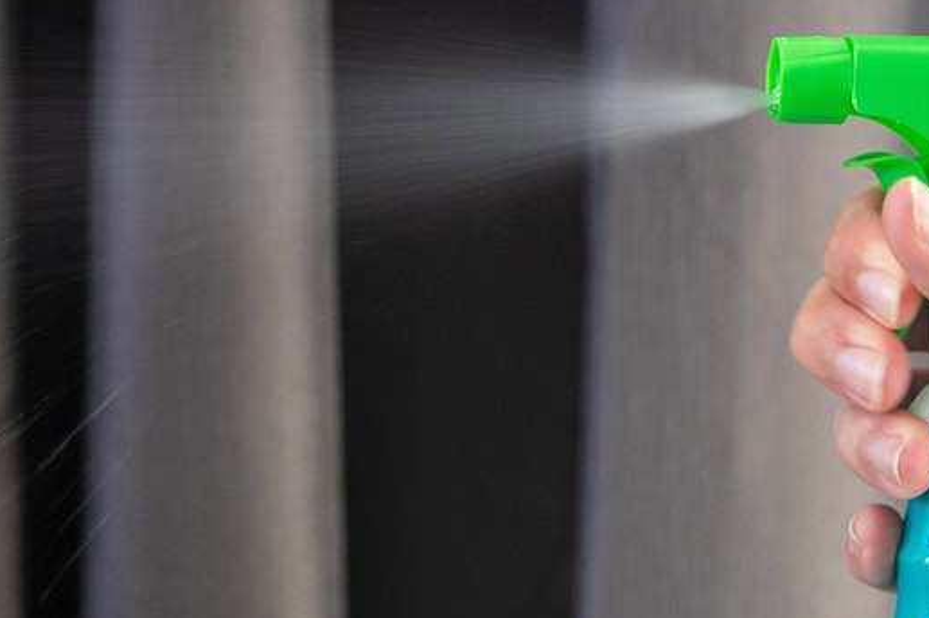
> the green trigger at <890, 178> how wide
17 mm.
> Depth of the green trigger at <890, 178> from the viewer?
492 mm.
